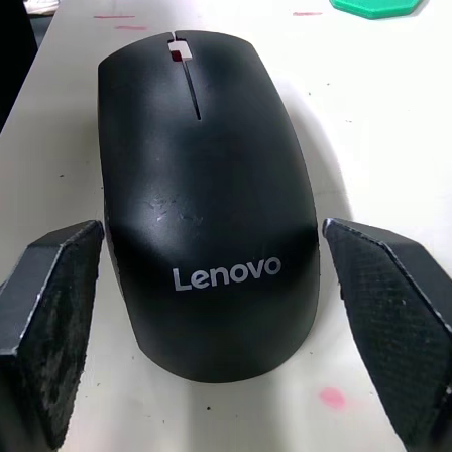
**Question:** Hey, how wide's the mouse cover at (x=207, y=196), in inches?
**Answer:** 2.4 inches.

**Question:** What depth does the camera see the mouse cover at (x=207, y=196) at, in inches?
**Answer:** 4.0 inches.

